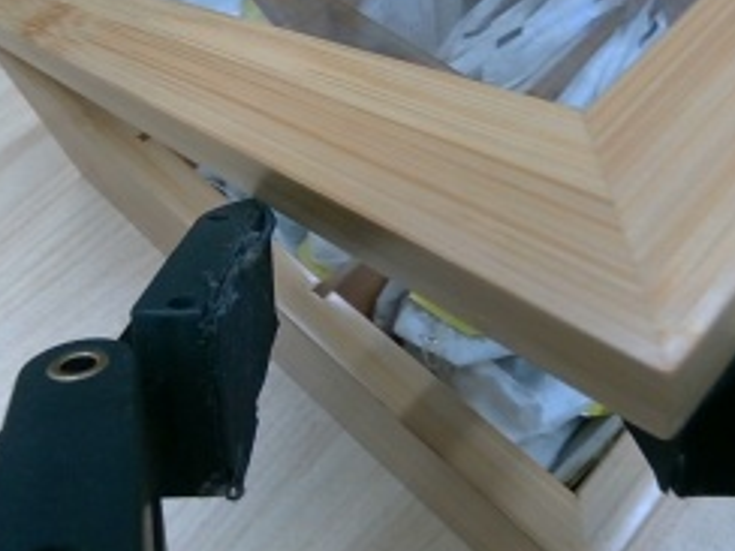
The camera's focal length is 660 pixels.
I want to know how far pixel (x=239, y=338) is from the camera. In millimeters, please.
Answer:
~87 mm
Range to pixel (x=263, y=146) (millimeters)?
Answer:
~99 mm
Please determine how far apart pixel (x=263, y=146) and pixel (x=459, y=332) are. In millimeters, please.
Answer:
~71 mm
So how far is pixel (x=106, y=233) from pixel (x=585, y=429) (millimeters)?
Answer:
~190 mm
